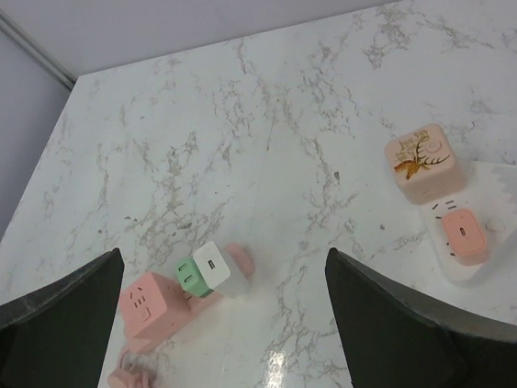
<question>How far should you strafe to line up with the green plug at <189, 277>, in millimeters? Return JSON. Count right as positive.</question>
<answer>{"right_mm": -43}</answer>
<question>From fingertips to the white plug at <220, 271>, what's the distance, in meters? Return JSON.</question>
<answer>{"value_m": 0.261}</answer>
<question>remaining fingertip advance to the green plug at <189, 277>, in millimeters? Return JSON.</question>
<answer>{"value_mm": 137}</answer>
